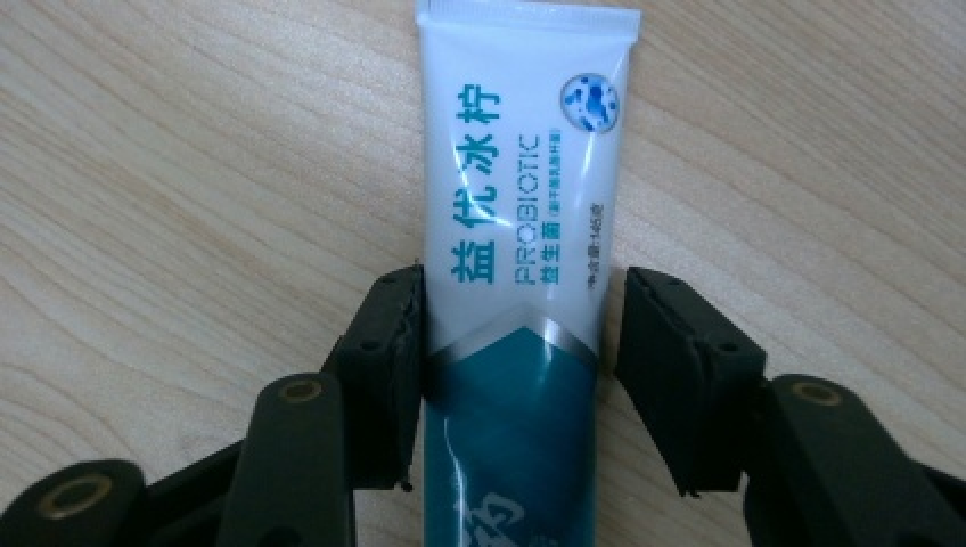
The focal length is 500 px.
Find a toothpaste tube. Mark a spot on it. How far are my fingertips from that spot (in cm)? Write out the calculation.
Where the fingertips would meet: pixel (521, 302), depth ≈ 11.2 cm
Toothpaste tube: pixel (525, 62), depth ≈ 8.4 cm
Forward = object depth − fingertip depth = 8.4 − 11.2 = -2.8 cm
Right of the fingertips ≈ -0.1 cm
Down from the fingertips ≈ -4.2 cm
Total distance = √(forward² + right² + down²) = √((-2.8)² + (-0.1)² + (-4.2)²) = 5.0 cm
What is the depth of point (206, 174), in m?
0.11
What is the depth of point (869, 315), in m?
0.11
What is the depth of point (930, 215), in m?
0.11
